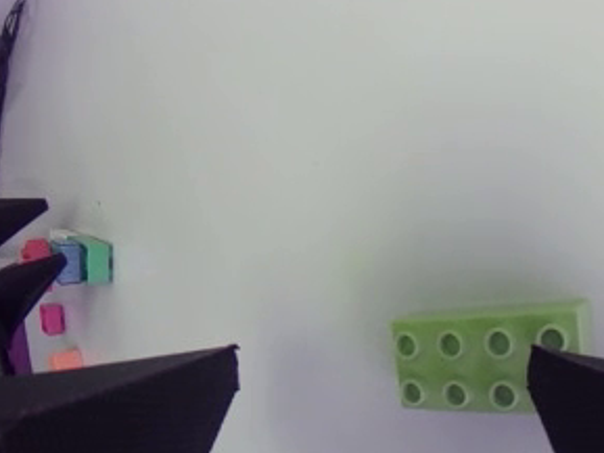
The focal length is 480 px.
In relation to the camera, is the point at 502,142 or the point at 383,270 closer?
the point at 502,142

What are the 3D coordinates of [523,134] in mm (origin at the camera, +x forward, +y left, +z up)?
(138, -69, 30)

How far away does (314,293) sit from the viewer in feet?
0.667

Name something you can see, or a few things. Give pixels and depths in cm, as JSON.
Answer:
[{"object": "long green brick", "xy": [492, 355], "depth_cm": 12.6}]

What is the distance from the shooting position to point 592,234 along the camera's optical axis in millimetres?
122

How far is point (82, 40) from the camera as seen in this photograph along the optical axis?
1.475 feet

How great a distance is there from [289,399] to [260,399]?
0.023m

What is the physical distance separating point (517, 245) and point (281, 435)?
0.153 meters

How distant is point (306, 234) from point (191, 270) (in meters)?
0.098

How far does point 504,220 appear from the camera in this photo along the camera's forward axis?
14.3 cm

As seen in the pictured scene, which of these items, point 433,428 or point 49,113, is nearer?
point 433,428

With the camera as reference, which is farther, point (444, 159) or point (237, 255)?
point (237, 255)

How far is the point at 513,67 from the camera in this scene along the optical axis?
0.139 metres

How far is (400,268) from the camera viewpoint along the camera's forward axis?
0.172m

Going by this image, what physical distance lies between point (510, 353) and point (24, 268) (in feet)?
1.038

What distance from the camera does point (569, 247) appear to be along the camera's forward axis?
12.8cm

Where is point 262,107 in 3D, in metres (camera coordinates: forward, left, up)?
(0.227, 0.020, 0.058)

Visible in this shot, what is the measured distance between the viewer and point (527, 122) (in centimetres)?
13.6
